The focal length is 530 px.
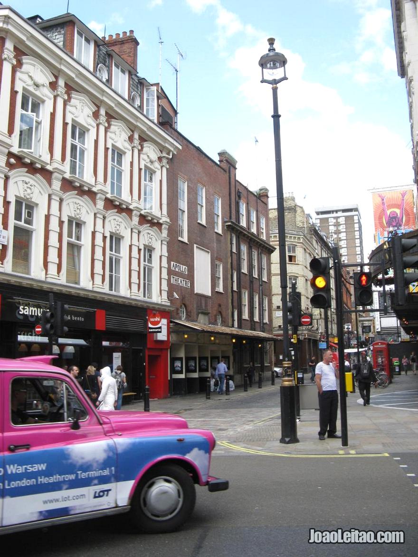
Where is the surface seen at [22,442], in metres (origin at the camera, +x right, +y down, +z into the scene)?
(-1.61, 1.42, 4.54)

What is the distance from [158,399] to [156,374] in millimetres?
1324

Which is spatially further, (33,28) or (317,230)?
(317,230)

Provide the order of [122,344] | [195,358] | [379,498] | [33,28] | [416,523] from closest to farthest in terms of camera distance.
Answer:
[416,523] < [379,498] < [33,28] < [122,344] < [195,358]

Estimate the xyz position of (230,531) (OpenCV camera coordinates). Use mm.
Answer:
(209, 2503, 5215)

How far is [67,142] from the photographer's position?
2077 cm

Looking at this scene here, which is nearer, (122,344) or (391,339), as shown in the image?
(122,344)

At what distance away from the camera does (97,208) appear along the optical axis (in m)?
22.2

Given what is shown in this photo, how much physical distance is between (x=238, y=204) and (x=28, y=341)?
24.1m

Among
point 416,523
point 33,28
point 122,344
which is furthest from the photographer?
point 122,344

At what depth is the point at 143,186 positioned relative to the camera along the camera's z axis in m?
26.1

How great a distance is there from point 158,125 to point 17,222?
12.1m

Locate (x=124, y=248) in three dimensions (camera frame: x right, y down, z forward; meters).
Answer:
(-3.85, -1.37, 24.06)

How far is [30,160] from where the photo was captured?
734 inches

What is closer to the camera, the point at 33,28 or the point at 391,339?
the point at 33,28

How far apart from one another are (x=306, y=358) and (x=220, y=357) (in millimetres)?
29835

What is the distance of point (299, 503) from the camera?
621 centimetres

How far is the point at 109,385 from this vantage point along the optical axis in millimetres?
12391

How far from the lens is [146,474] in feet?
16.9

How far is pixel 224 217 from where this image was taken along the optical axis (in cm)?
3644

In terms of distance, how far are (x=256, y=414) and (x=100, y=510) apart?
13.6m

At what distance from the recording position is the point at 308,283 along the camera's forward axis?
62844 millimetres

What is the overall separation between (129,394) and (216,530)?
701 inches
